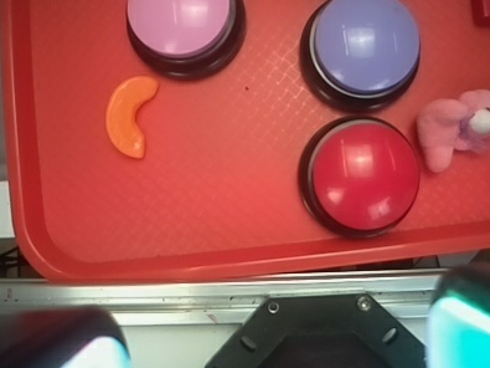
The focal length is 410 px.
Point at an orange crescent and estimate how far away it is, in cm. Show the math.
Pixel: (132, 116)
Opposite edges: (121, 152), (136, 76)
Size in pixels = sqrt((136 - 121)^2 + (152 - 76)^2) = 77 px
Actual size ≈ 5.6 cm
Depth = focal length * actual size / size in pixels = 410 * 5.6 / 77 = 29.8 cm
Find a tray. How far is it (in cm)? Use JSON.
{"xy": [32, 229], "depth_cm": 28.8}
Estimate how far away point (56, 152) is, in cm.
30.1
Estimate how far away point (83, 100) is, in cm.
30.2
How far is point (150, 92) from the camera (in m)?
0.30
